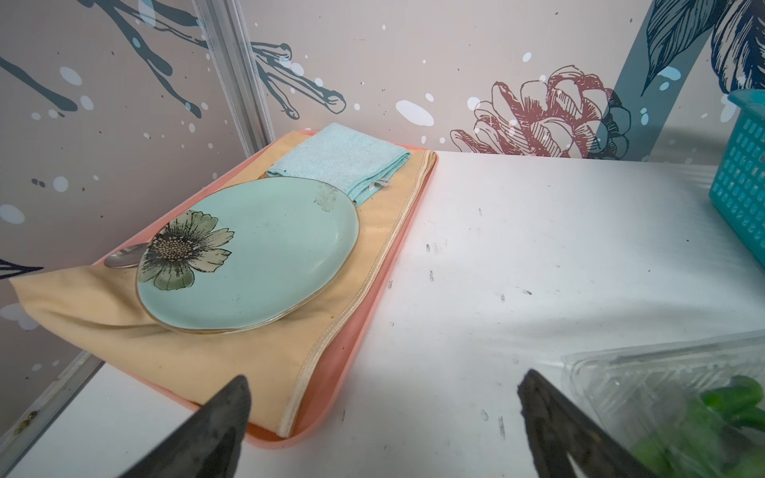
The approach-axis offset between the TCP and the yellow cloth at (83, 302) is 0.102 m.
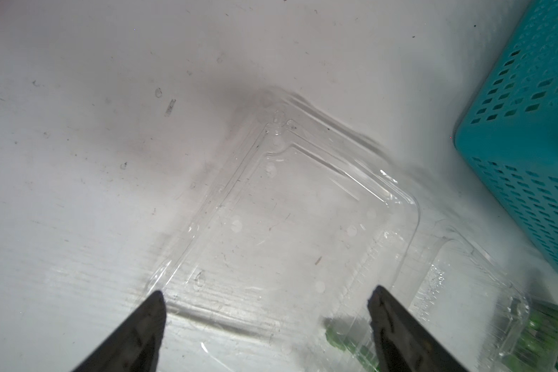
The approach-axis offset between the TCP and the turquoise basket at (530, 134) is 0.096 m.
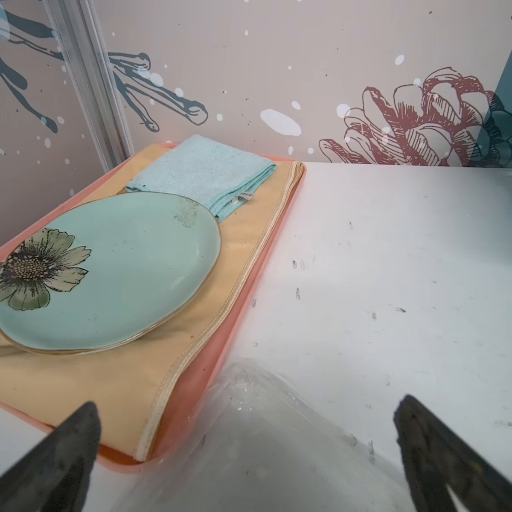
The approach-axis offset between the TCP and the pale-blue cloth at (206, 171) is 0.323 m.
